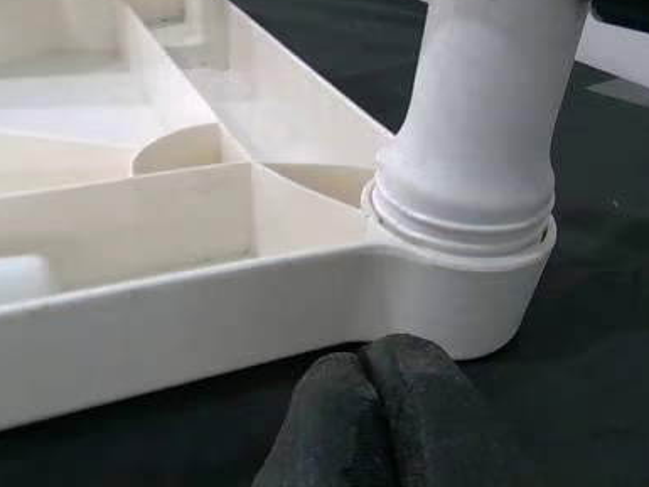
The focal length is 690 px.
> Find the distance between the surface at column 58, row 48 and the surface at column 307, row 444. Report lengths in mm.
369 millimetres
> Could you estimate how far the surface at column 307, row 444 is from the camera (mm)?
69 millimetres
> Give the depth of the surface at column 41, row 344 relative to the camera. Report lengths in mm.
160 millimetres
